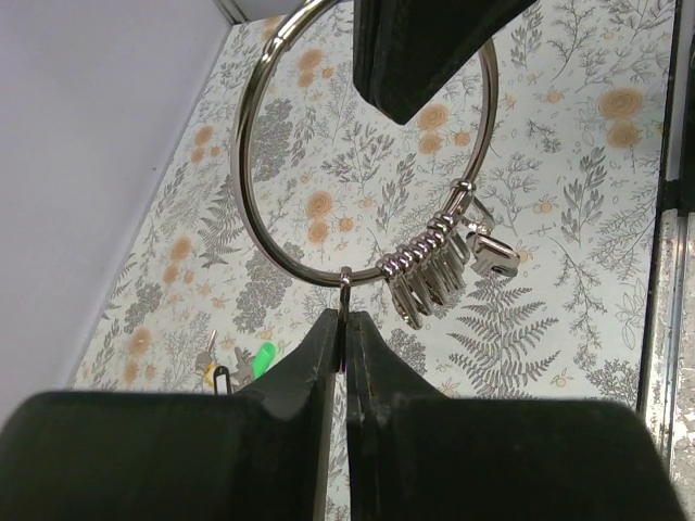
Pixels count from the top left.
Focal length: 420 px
1. Ranking pixel (328, 127) and pixel (645, 105) by distance from the camera, which comes out farther?
pixel (328, 127)
2. Ranking pixel (381, 213) and pixel (379, 350) by distance from the camera, which comes out farther?
pixel (381, 213)
3. Ranking pixel (288, 281) and pixel (652, 305) by distance from the camera, which comes out farther?
pixel (288, 281)
4. If I'm looking through this camera, how far away is pixel (630, 143)?
around 16.4 inches
5. What's the straight distance from pixel (379, 350) over to pixel (381, 213)?
around 16.4 inches
